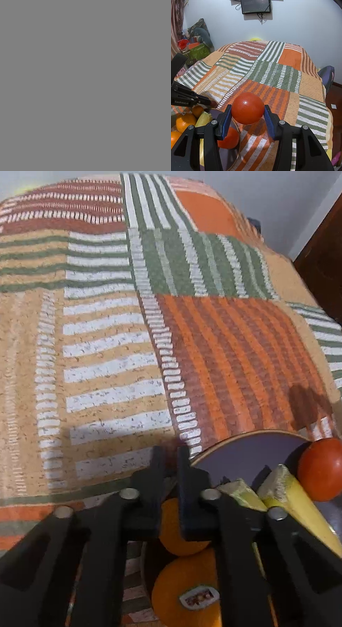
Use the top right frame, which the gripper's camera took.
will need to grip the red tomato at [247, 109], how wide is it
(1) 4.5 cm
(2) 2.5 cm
1
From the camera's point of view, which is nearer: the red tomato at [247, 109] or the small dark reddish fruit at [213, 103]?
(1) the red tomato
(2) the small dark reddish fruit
1
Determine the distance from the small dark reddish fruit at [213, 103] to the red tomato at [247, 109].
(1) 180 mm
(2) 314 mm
1
